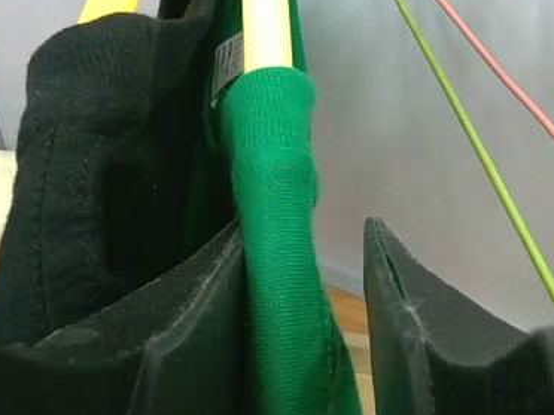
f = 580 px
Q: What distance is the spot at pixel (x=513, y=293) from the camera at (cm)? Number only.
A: 61.4
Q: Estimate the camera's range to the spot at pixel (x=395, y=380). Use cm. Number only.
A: 7.6
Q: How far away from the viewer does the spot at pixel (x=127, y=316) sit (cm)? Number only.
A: 8.7
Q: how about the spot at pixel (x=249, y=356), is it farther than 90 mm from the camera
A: Yep
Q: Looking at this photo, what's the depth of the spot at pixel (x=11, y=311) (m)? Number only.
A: 0.101
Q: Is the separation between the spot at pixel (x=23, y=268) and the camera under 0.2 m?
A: Yep
